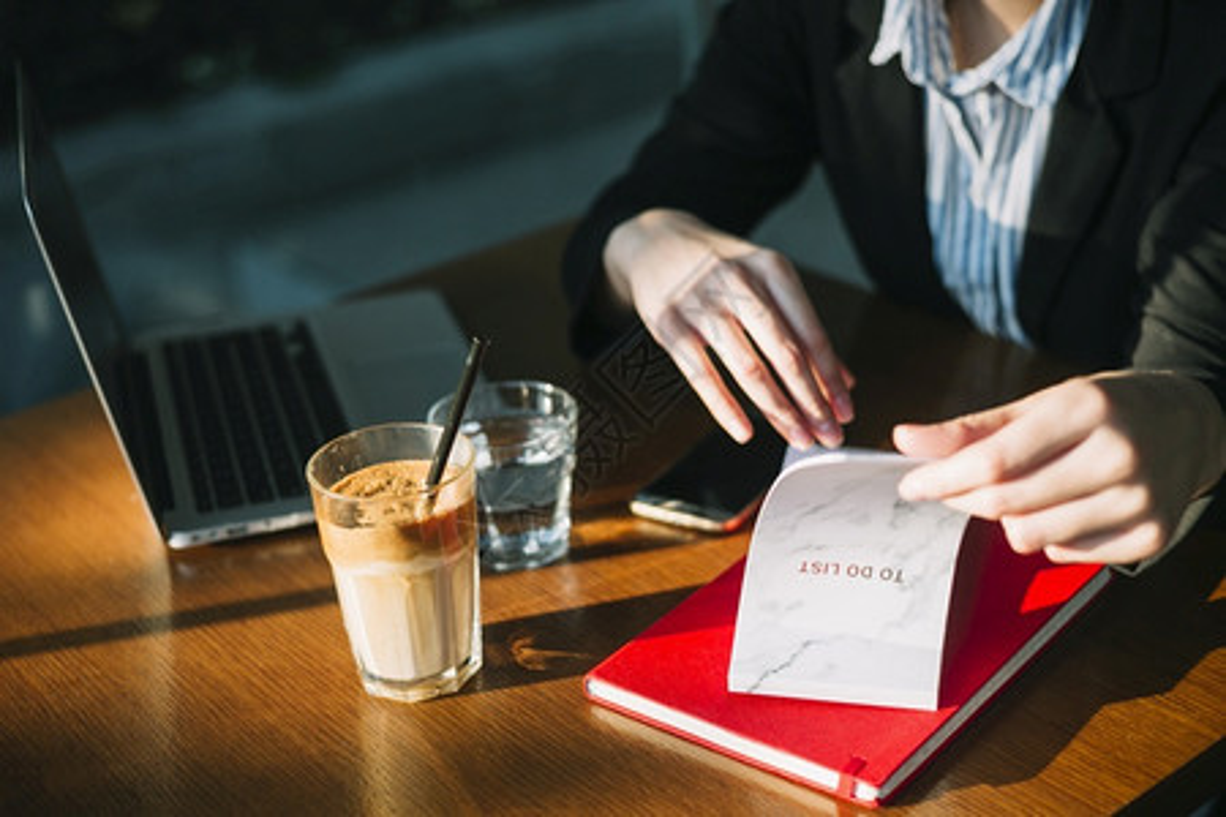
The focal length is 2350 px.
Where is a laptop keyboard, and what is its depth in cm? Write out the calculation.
Location: (252, 412)
Opposite edges: (243, 502), (257, 330)
Apparent span = sqrt((257 - 243)^2 + (502 - 330)^2) = 173 px
Real span ≈ 10.3 cm
Depth = focal length * real span / apparent span = 2350 * 10.3 / 173 = 139.9 cm
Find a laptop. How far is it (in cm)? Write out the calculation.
Location: (230, 377)
Opposite edges: (28, 213), (420, 415)
Apparent span = sqrt((420 - 28)^2 + (415 - 213)^2) = 441 px
Real span ≈ 26.5 cm
Depth = focal length * real span / apparent span = 2350 * 26.5 / 441 = 141.2 cm
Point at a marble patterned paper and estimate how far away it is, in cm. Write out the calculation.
Location: (845, 586)
Opposite edges: (824, 698), (873, 453)
Apparent span = sqrt((873 - 824)^2 + (698 - 453)^2) = 250 px
Real span ≈ 11.8 cm
Depth = focal length * real span / apparent span = 2350 * 11.8 / 250 = 110.9 cm
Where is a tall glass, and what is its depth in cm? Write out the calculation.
Location: (401, 556)
Opposite edges: (377, 426), (426, 698)
Apparent span = sqrt((426 - 377)^2 + (698 - 426)^2) = 276 px
Real span ≈ 13.2 cm
Depth = focal length * real span / apparent span = 2350 * 13.2 / 276 = 112.4 cm
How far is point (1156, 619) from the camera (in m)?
1.16
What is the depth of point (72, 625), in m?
1.22
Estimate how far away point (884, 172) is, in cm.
157.6
